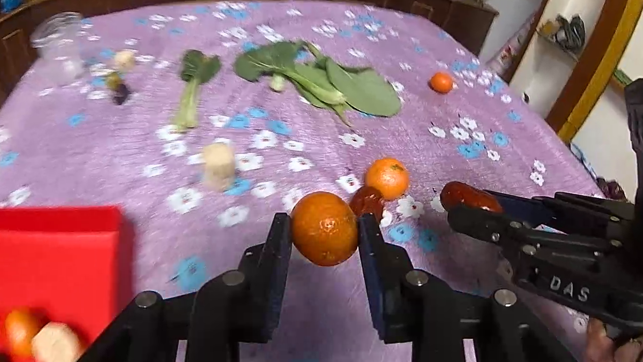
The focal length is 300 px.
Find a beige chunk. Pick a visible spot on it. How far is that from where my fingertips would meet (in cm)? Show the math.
Where the fingertips would meet: at (324, 221), depth: about 13.1 cm
Beige chunk: at (218, 156), depth: about 21.2 cm
Forward = object depth - fingertip depth = 21.2 - 13.1 = 8.1 cm
Right of the fingertips: about -8.0 cm
Down from the fingertips: about -2.6 cm
Distance = sqrt(forward^2 + right^2 + down^2) = sqrt(8.1^2 + (-8.0)^2 + (-2.6)^2) = 11.7 cm
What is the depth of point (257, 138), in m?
0.27
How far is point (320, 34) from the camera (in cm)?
48.1
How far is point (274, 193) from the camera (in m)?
0.23
